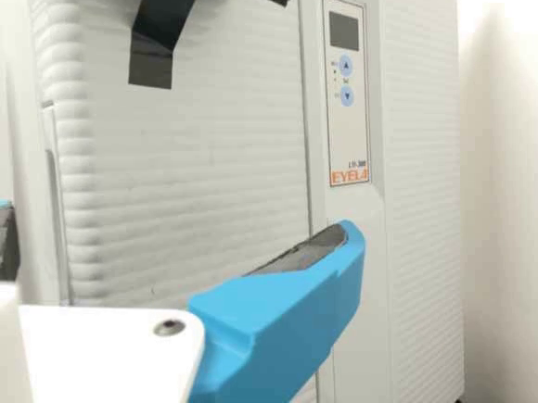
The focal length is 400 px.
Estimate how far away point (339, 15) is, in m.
0.23
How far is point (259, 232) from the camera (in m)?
0.20
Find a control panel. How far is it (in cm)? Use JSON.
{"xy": [349, 134], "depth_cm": 23.6}
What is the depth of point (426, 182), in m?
0.29
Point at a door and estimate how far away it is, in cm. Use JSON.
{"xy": [205, 171], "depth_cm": 18.1}
